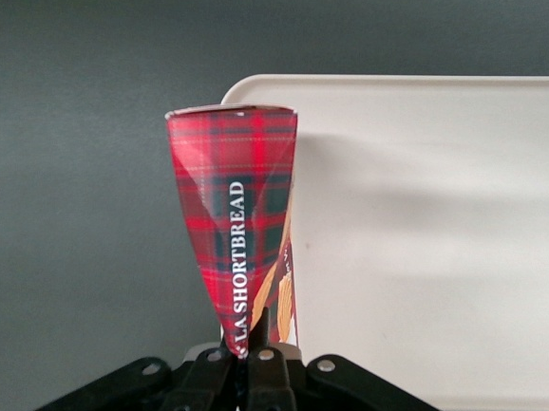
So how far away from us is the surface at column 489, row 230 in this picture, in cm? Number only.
28.9
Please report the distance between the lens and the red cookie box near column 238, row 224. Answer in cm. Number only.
11.8
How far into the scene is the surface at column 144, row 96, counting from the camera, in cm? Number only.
28.1
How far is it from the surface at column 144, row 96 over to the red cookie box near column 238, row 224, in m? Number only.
0.206
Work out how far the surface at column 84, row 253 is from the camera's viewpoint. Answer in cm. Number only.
30.0
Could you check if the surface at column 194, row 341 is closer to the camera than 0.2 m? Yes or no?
No
